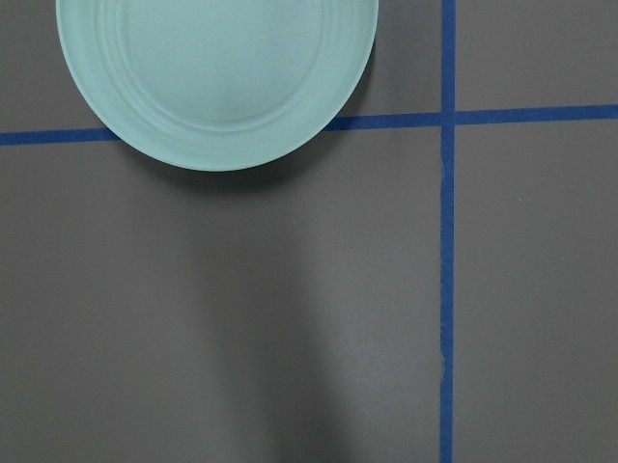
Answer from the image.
how far away is pixel (113, 435) from the camera in this shot
38.7 cm.
Estimate depth: pixel (94, 61).
33.7 cm.
I need the actual distance from pixel (184, 136) to pixel (575, 295), not the on-screen one.
32.7 cm.
